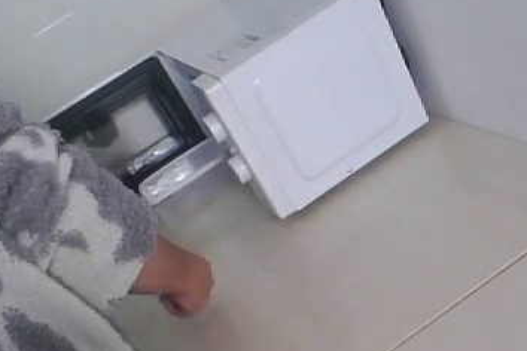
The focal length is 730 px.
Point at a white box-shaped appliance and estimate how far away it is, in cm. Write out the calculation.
Location: (295, 72)
Edges: (215, 136), (388, 22)
Apparent size = √((388 − 215)² + (136 − 22)²) = 207 px
True size ≈ 31.8 cm
Distance from the camera = focal length × true size ÷ apparent size = 730 × 31.8 ÷ 207 = 112.1 cm
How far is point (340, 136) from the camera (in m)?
1.17
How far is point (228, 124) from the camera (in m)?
1.10
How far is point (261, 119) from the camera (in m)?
1.11
